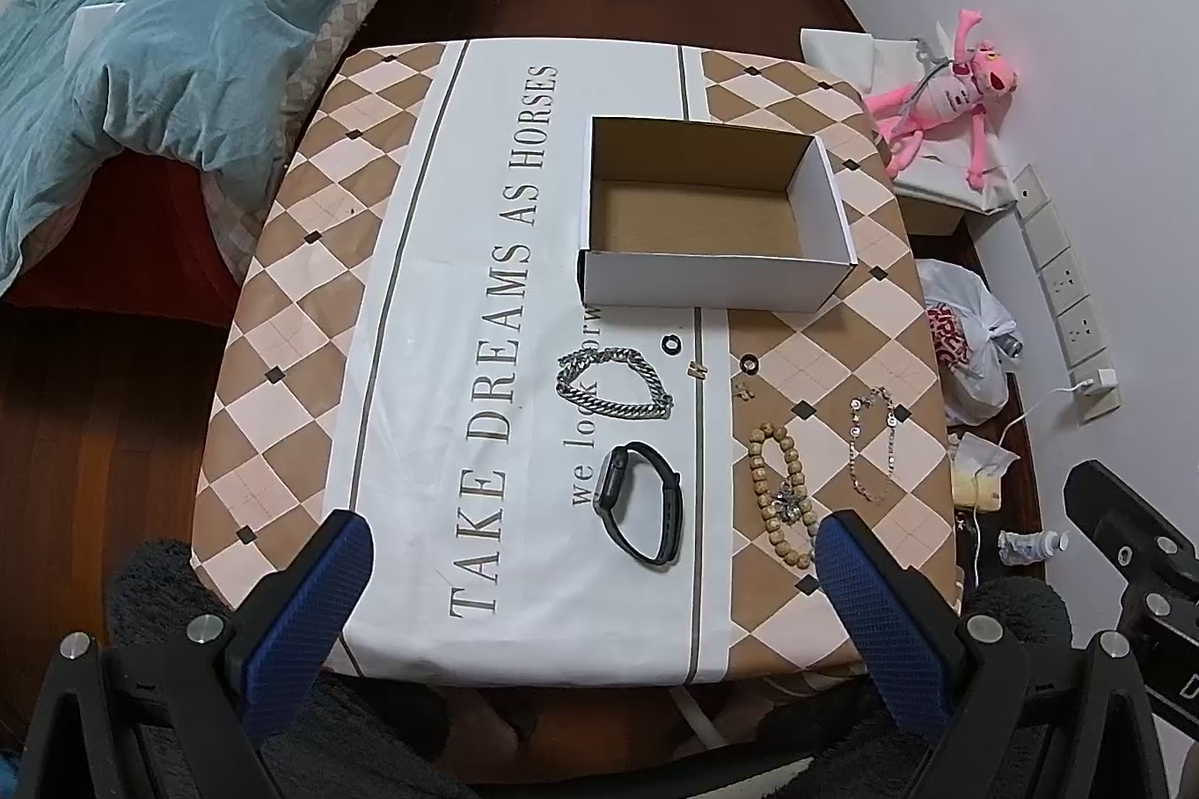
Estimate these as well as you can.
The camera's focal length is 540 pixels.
With respect to the cardboard box at 697,213, what is the relative position of the black smartwatch at 613,475 along the camera's left/right, up/down and forward/back axes? Use cm. Positive means left and up and forward. Answer in JSON. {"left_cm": 7.0, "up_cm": -18.5, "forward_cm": -8.9}
Is the black smartwatch too wide for fingers limited to a 3cm opening? Answer in JSON. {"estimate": true}
